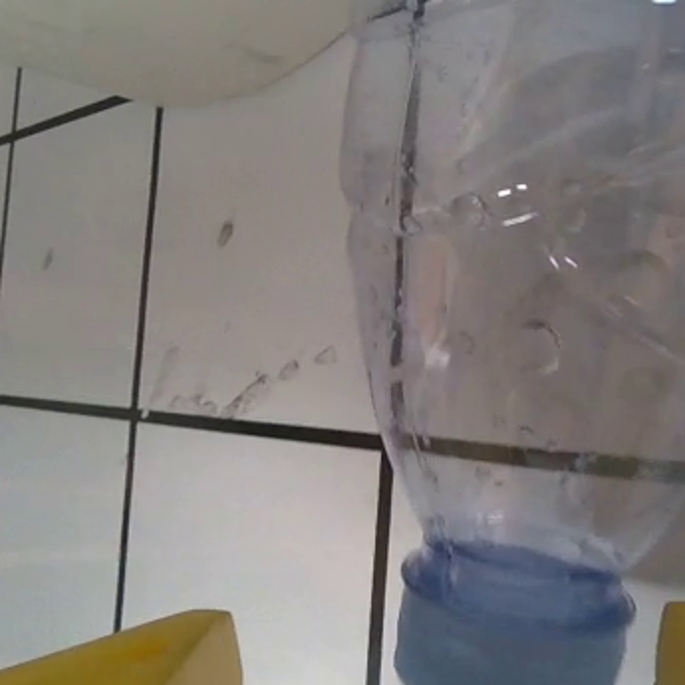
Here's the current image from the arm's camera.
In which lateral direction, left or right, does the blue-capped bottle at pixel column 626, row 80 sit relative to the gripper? right
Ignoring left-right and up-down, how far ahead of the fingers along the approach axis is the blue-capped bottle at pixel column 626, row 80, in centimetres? 6.8
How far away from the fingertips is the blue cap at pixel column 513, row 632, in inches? 0.3
